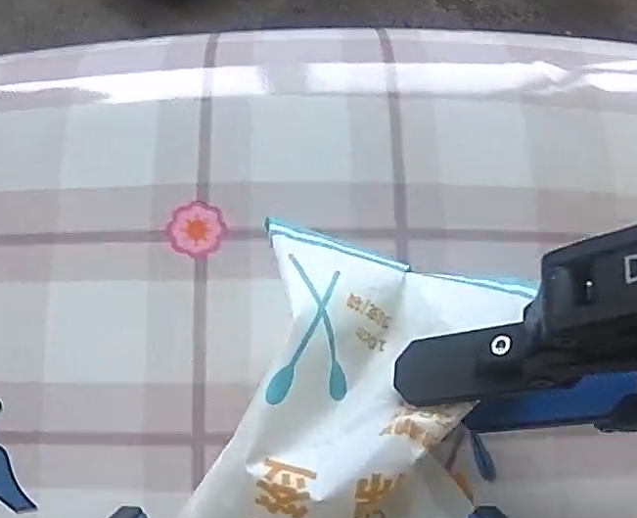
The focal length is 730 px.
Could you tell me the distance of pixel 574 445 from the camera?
0.247 m

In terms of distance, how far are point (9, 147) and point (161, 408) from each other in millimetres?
124

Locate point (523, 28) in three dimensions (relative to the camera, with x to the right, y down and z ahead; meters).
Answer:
(0.253, -0.291, 0.862)

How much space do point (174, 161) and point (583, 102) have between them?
0.172 metres

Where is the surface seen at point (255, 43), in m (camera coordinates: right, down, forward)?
(-0.026, -0.092, 0.302)

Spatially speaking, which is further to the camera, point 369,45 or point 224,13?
point 224,13

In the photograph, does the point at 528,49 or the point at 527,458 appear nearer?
the point at 527,458

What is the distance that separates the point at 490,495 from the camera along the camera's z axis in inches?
9.43

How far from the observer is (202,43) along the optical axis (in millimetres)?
303

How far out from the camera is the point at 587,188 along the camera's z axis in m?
0.282

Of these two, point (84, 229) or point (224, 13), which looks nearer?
point (84, 229)

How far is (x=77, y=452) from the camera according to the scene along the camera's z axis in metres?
0.235

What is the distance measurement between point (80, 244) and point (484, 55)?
0.603 ft

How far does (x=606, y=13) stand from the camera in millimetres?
885

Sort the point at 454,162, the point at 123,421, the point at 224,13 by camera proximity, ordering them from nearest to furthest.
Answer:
the point at 123,421
the point at 454,162
the point at 224,13

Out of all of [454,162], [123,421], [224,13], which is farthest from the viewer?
[224,13]

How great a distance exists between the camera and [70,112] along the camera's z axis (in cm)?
28.2

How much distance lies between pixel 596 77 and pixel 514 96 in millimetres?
44

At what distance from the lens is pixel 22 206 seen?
26.6 cm

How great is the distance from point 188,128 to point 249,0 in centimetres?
62.5

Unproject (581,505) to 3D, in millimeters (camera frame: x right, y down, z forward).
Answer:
(95, 86, 240)

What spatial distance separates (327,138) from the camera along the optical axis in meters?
0.281

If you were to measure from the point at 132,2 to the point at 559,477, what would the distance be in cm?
77.6
